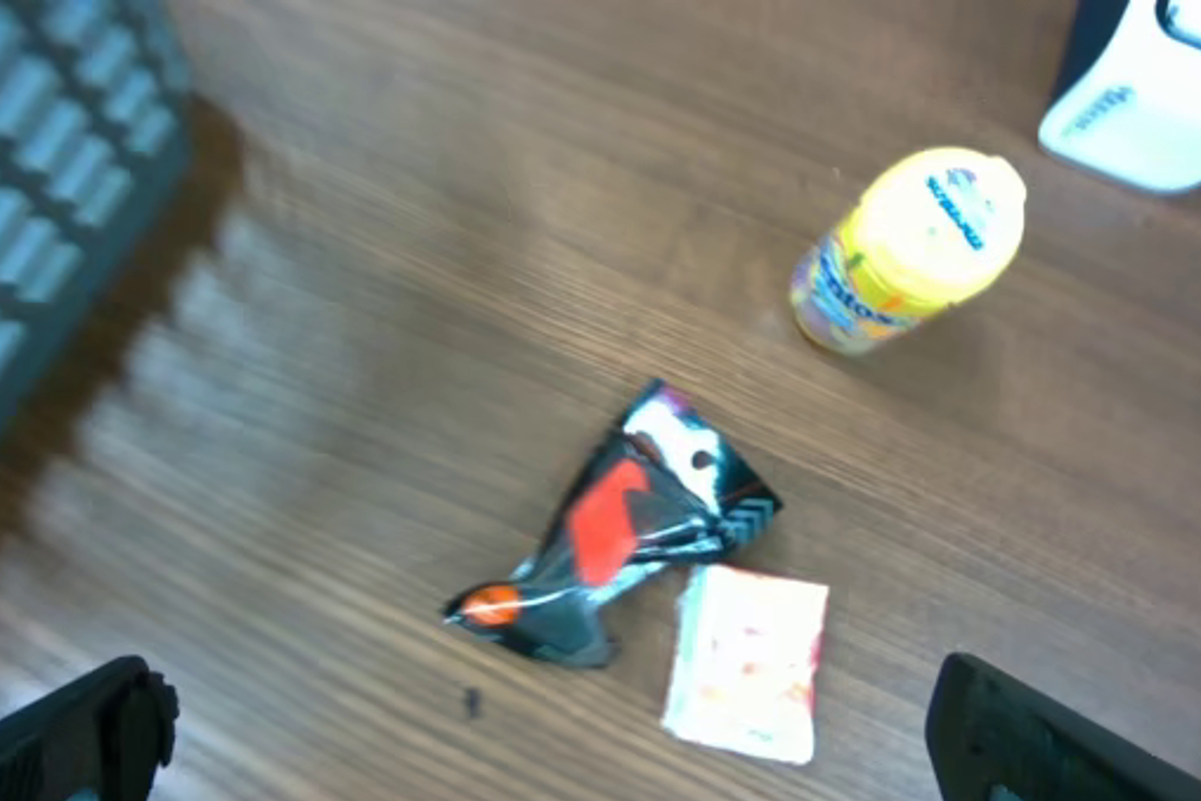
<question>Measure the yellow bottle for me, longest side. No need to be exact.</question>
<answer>102 mm</answer>
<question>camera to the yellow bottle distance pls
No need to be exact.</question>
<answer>284 mm</answer>
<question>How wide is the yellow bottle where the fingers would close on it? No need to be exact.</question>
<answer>55 mm</answer>
